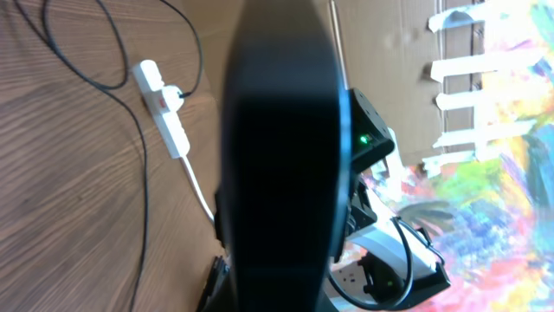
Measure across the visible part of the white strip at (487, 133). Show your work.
Actual size ≈ 31.6 cm
Edges: (437, 141), (531, 127)
Size in pixels = √((531 − 437)² + (141 − 127)²) = 95 px
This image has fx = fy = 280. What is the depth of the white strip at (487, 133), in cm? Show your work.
Depth = focal length × actual size ÷ size in pixels = 280 × 31.6 ÷ 95 = 93.1 cm
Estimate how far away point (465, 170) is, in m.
1.046
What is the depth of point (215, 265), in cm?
68.3
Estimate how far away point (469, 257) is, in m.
1.216
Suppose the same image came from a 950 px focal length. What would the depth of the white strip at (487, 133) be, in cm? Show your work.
Depth = focal length × actual size ÷ size in pixels = 950 × 31.6 ÷ 95 = 316.0 cm
